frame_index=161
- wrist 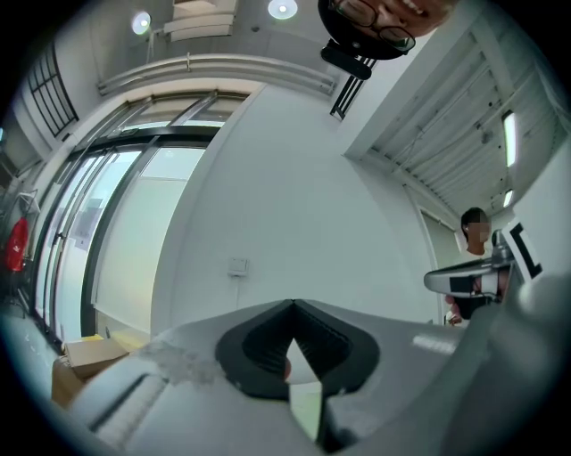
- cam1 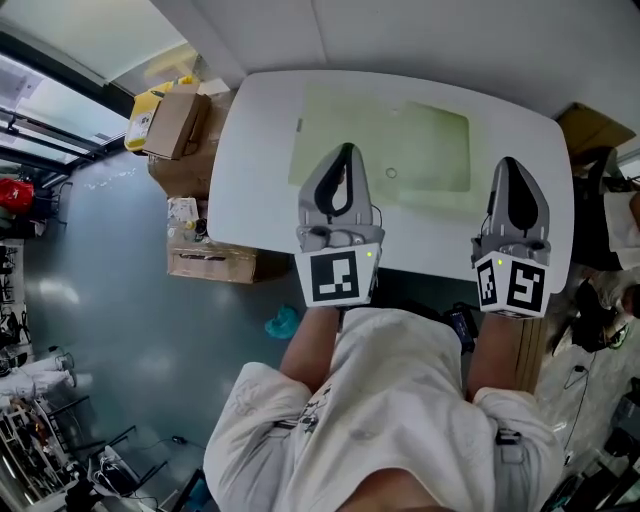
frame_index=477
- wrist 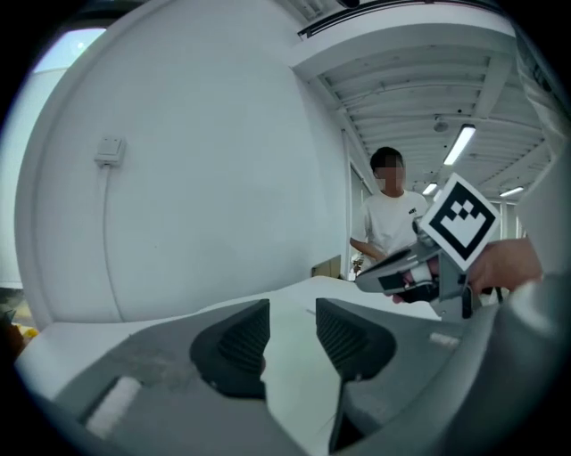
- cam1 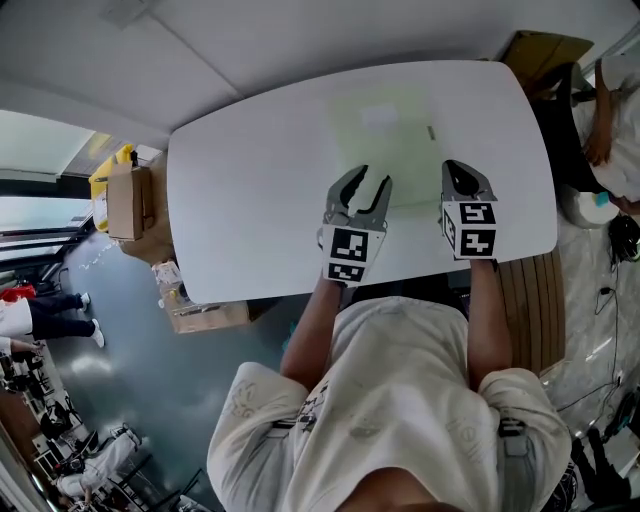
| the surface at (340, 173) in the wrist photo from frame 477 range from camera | 141.5cm. |
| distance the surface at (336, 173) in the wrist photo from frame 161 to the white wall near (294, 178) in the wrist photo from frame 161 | 41.6cm. |
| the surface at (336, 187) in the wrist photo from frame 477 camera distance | 133.0cm. |
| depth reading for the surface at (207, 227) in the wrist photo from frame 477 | 44.8cm. |
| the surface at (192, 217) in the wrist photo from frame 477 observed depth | 40.6cm. |
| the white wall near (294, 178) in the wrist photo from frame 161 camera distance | 88.0cm. |
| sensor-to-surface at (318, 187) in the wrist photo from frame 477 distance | 102.9cm. |
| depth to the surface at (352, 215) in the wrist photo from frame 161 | 90.3cm. |
